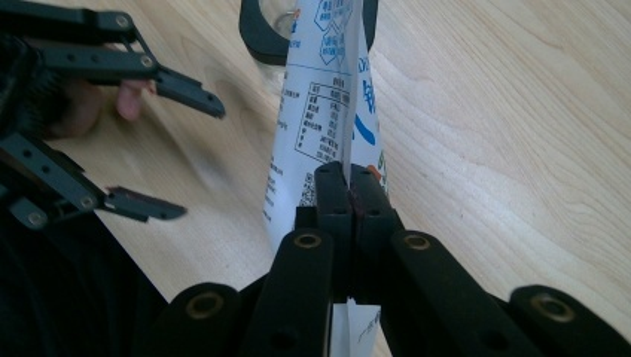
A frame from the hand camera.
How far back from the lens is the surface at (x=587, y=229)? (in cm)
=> Somewhere near 24.8 cm.
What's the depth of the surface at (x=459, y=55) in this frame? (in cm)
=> The depth is 25.5 cm.
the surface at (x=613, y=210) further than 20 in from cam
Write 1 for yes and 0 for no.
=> 0
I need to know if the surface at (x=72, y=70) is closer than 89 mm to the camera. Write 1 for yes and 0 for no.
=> 0
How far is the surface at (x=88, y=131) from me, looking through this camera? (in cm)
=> Roughly 25.3 cm from the viewpoint.
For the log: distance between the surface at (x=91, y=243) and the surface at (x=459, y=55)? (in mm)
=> It comes to 348 mm.
